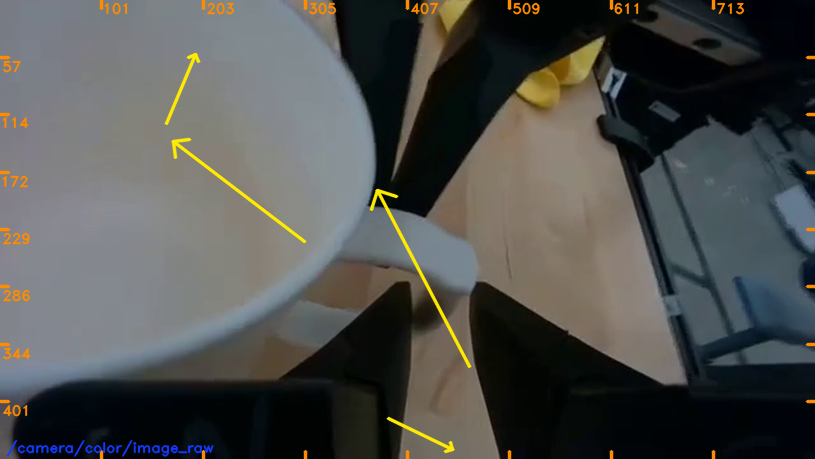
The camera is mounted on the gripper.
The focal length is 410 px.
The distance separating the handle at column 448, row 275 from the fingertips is 2.7 cm.
